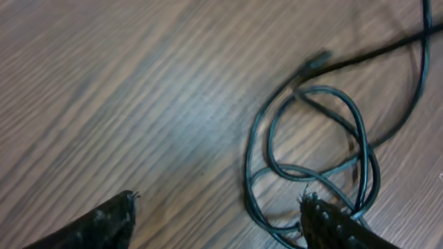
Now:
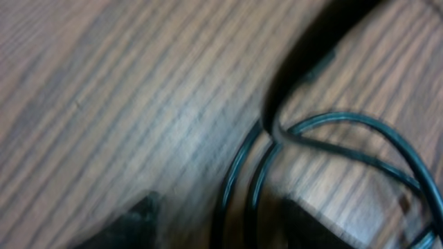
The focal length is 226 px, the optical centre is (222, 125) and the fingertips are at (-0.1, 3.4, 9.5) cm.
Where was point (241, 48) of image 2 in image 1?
[275, 42]
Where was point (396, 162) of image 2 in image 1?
[351, 121]
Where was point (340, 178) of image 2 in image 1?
[315, 128]
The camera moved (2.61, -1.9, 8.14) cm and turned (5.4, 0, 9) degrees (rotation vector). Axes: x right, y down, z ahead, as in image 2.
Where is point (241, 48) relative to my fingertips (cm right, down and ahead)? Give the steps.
Same point in image 1: (275, 42)
Lens distortion: small
Corrected for the turn = (275, 42) rotated by (-5.4, 0, -9) degrees = (262, 58)
Disparity in x = 262 - 241 = 21 px
Pixels from centre = 262 - 222 = 40 px
Depth = (focal length * move right - pixels from centre * move ahead) / disparity = (226 * 2.61 - 40 * 8.14) / 21 = (589.86 - 325.6) / 21 = 264.26 / 21 = 12.6 cm
Right of the camera = (x - centre x) * depth / focal length = (241 - 222) * 12.6 / 226 = 1.1 cm
Down from the camera = (y - centre y) * depth / focal length = (48 - 125) * 12.6 / 226 = -4.3 cm
From the fingertips = (right, down, depth) - fingertips = (1.1, -4.3, 12.6) - (-0.1, 3.4, 9.5) = (1.2, -7.7, 3.1) cm
Between the fingers? no
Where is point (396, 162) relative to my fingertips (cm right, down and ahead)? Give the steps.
Same point in image 1: (351, 121)
Lens distortion: small
Corrected for the turn = (351, 121) rotated by (-5.4, 0, -9) degrees = (350, 122)
Disparity in x = 350 - 396 = -46 px
Pixels from centre = 350 - 222 = 128 px
Depth = (focal length * move right - pixels from centre * move ahead) / disparity = (226 * 2.61 - 128 * 8.14) / (-46) = (589.86 - 1041.92) / (-46) = -452.06 / (-46) = 9.8 cm
Right of the camera ≈ 7.7 cm
Down from the camera ≈ 1.6 cm
From the fingertips = (right, down, depth) - fingertips = (7.7, 1.6, 9.8) - (-0.1, 3.4, 9.5) = (7.8, -1.8, 0.3) cm
Between the fingers? no
